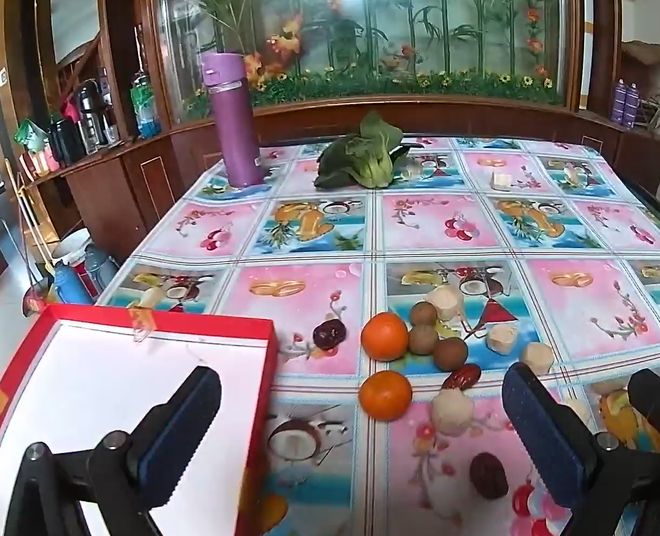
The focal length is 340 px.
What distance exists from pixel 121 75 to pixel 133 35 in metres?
0.231

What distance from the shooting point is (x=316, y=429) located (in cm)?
19.3

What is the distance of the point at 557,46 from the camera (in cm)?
97.0

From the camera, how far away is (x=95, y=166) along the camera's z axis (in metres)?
1.172

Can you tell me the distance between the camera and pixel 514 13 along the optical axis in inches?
37.00

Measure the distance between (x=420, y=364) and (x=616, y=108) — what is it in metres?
1.609

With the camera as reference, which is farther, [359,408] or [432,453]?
[359,408]

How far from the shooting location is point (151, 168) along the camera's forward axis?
1.280m

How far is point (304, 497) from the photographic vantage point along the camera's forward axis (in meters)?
0.157

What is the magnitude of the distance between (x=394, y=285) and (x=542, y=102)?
1391 millimetres

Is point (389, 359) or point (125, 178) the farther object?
point (125, 178)

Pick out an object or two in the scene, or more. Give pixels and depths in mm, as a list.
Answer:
- red box [113,410]: 198 mm
- dates [489,475]: 149 mm
- tablecloth [571,297]: 248 mm
- oranges [384,335]: 216 mm

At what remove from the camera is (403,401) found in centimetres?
18.1

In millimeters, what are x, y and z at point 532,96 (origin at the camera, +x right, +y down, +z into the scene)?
(848, -751, 1104)

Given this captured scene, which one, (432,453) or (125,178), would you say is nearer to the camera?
(432,453)

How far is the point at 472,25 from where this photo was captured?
39.68 inches

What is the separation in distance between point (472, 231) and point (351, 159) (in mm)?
186

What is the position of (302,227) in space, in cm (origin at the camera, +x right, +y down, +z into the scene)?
(-3.3, -4.7, 38.9)
